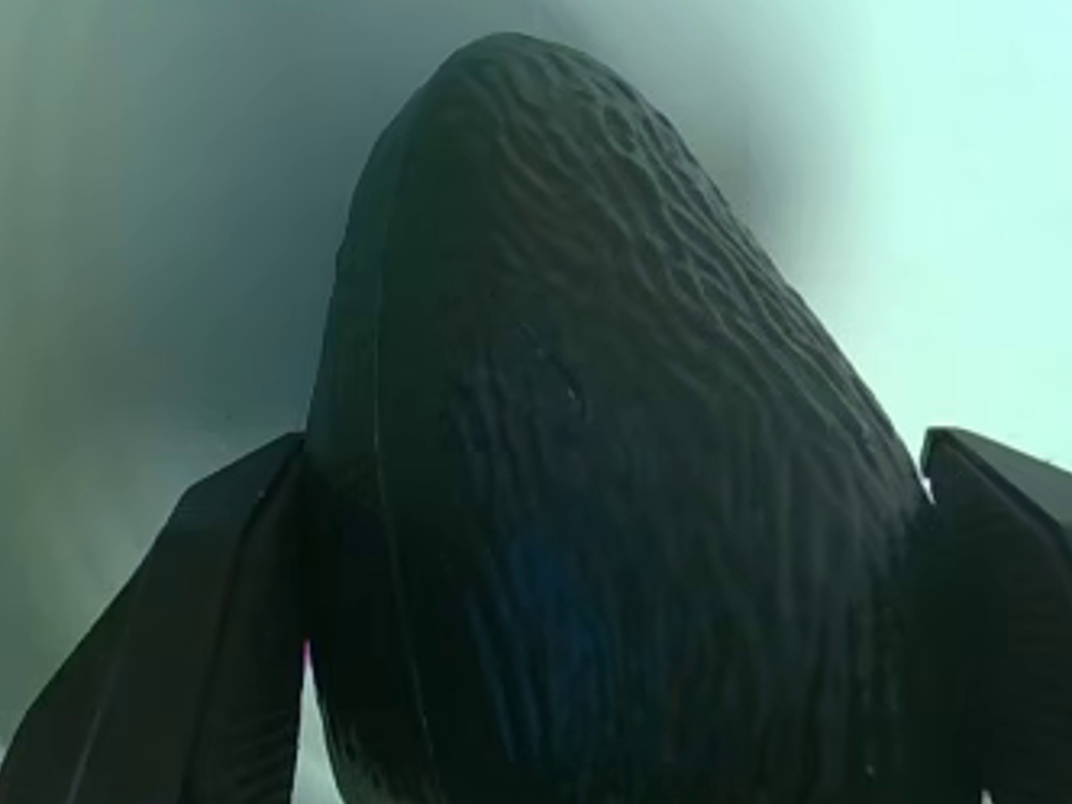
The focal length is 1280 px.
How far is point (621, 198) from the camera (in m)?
0.102
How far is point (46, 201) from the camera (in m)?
0.123
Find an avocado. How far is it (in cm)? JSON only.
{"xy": [640, 689], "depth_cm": 8.7}
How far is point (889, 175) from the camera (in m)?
0.158
